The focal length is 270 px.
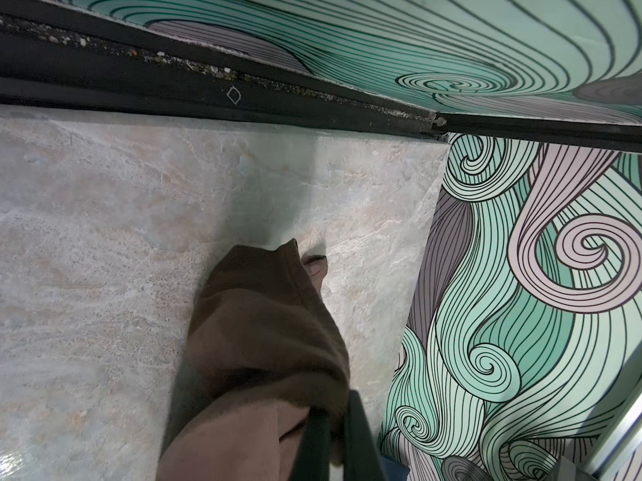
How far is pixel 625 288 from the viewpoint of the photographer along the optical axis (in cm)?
38.9

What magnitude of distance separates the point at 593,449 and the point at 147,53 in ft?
2.560

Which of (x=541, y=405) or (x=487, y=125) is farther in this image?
(x=541, y=405)

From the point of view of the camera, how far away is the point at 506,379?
21.30 inches

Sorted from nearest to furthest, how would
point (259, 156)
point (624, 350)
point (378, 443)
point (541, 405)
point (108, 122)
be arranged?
point (108, 122) < point (259, 156) < point (624, 350) < point (541, 405) < point (378, 443)

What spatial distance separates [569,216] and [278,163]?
477mm

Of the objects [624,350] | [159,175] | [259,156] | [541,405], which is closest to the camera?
[159,175]

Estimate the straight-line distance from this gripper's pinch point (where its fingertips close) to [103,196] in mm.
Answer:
182

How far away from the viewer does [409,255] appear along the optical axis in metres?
0.535

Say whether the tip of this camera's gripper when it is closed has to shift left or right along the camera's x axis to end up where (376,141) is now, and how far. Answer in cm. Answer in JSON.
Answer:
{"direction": "right", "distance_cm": 6.8}

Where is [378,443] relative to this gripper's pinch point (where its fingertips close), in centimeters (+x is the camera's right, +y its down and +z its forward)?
(18.4, 55.8, 75.4)

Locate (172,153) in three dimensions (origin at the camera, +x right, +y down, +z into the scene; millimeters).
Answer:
(-104, -57, 196)

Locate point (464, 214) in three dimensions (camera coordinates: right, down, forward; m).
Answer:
(0.293, -0.049, 0.540)

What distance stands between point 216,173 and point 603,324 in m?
0.605

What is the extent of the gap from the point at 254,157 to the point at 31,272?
159 mm

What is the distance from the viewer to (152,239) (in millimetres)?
205

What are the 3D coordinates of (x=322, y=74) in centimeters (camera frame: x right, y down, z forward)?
(0.2, -14.5, 25.7)

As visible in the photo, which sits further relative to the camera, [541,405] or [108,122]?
[541,405]

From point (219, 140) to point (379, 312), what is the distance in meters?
0.415

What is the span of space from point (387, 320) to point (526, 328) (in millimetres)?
263

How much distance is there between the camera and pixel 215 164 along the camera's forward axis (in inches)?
8.59

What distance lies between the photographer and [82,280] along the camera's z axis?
184mm

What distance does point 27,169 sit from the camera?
0.152 metres

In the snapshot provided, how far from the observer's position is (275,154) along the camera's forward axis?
0.829ft

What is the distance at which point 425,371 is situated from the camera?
2.222ft

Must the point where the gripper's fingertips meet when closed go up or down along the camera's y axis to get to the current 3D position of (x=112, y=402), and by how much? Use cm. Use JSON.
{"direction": "down", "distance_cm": 6.9}

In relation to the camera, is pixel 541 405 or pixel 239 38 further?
pixel 541 405
